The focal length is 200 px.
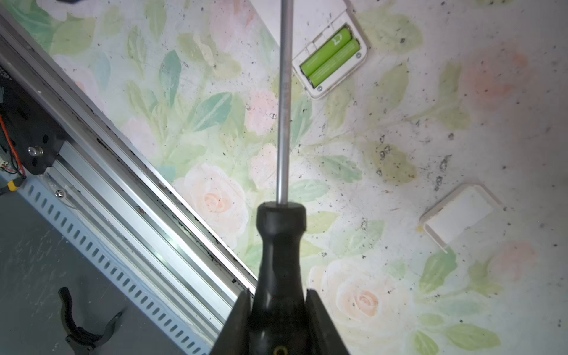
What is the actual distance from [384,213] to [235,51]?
0.20 meters

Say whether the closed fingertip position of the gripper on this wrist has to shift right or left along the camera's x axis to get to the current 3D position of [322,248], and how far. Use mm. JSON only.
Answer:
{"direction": "right", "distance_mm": 48}

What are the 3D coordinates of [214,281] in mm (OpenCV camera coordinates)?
(-80, 109, 248)

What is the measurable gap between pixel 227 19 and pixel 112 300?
362mm

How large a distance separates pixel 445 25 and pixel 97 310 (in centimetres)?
50.6

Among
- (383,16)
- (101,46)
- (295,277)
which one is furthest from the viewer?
(101,46)

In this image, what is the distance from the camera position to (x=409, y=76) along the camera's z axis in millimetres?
167

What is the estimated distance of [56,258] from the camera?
0.28 m

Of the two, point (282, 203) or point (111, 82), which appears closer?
point (282, 203)

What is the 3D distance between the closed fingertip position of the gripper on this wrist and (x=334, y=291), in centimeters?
15.6

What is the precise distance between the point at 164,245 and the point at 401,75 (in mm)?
301

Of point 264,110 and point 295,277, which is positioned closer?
point 295,277

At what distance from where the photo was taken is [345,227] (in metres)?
0.20

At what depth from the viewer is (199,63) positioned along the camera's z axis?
0.19 metres

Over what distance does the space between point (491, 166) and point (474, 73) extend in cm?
7.5

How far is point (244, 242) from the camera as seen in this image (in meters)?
0.23

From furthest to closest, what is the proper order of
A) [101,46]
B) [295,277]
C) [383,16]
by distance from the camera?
[101,46] > [383,16] > [295,277]

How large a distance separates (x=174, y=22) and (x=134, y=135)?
0.11 metres

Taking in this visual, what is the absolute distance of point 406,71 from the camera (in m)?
0.17

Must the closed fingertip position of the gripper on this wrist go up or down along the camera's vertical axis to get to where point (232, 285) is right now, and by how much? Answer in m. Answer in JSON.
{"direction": "down", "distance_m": 0.063}

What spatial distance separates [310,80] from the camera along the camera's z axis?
16.7cm

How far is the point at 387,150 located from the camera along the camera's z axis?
0.599ft

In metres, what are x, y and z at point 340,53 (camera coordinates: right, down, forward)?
(0.049, -0.101, 0.159)

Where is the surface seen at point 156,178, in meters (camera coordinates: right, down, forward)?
(-0.140, -0.010, 0.228)

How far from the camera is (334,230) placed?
0.683ft

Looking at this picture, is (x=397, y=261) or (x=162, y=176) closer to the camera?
(x=397, y=261)

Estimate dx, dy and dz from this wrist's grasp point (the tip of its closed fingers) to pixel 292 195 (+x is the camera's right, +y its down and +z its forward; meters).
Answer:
(0.015, -0.043, 0.112)
